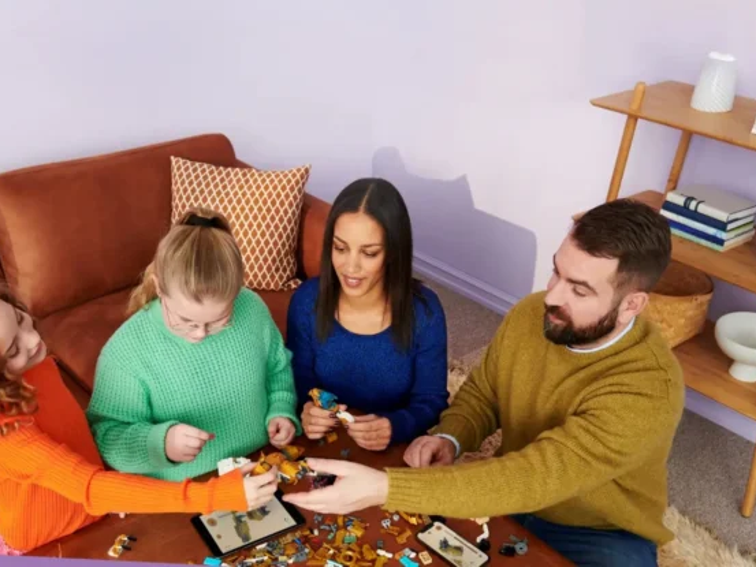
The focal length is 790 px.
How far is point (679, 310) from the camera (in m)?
2.686
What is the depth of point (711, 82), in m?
2.420
